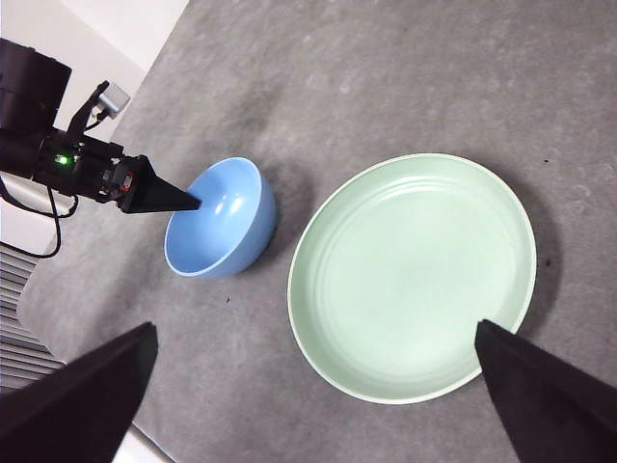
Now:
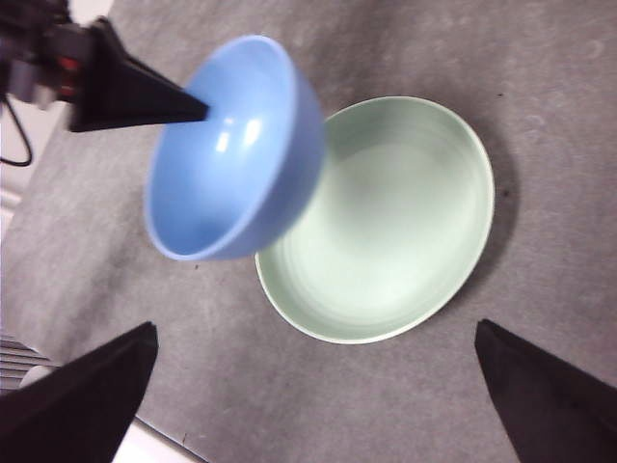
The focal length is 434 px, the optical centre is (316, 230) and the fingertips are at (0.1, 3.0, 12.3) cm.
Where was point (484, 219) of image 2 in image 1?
[524, 288]
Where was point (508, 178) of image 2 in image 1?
[551, 247]
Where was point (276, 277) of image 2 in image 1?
[306, 321]
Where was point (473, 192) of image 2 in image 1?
[514, 255]
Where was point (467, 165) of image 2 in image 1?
[507, 227]
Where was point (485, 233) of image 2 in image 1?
[525, 303]
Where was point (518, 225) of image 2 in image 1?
[559, 297]
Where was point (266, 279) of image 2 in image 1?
[296, 321]
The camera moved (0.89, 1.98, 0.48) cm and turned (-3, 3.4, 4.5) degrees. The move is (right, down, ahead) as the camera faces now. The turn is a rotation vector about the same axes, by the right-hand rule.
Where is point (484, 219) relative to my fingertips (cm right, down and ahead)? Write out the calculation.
Same point in image 1: (524, 288)
Lens distortion: small
With the camera's turn undone = (524, 288) rotated by (3, -3.4, -4.5) degrees = (495, 249)
Shift in y = 249 - 219 = 30 px
Pixels from centre = 249 - 230 = 19 px
Depth = (focal length * move down - pixels from centre * move ahead) / shift = (434 * 1.98 - 19 * 0.48) / 30 = (859.32 - 9.12) / 30 = 850.2 / 30 = 28.3 cm
Right of the camera = (x - centre x) * depth / focal length = (484 - 316) * 28.3 / 434 = 11.0 cm
Down from the camera = (y - centre y) * depth / focal length = (219 - 230) * 28.3 / 434 = -0.7 cm
From the fingertips = (right, down, depth) - fingertips = (11.0, -0.7, 28.3) - (0.1, 3.0, 12.3) = (10.9, -3.7, 16.0) cm
Would the fingertips close on that exact spot? no
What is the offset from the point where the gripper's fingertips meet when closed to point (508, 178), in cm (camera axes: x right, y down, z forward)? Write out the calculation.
Same point in image 1: (551, 247)
Lens distortion: small
With the camera's turn undone = (551, 247) rotated by (3, -3.4, -4.5) degrees = (519, 207)
Shift in y = 207 - 178 = 29 px
Pixels from centre = 207 - 230 = -23 px
Depth = (focal length * move down - pixels from centre * move ahead) / shift = (434 * 1.98 - (-23) * 0.48) / 29 = (859.32 - (-11.04)) / 29 = 870.36 / 29 = 30.0 cm
Right of the camera = (x - centre x) * depth / focal length = (508 - 316) * 30.0 / 434 = 13.3 cm
Down from the camera = (y - centre y) * depth / focal length = (178 - 230) * 30.0 / 434 = -3.6 cm
From the fingertips = (right, down, depth) - fingertips = (13.3, -3.6, 30.0) - (0.1, 3.0, 12.3) = (13.2, -6.6, 17.7) cm
Would the fingertips close on that exact spot? no
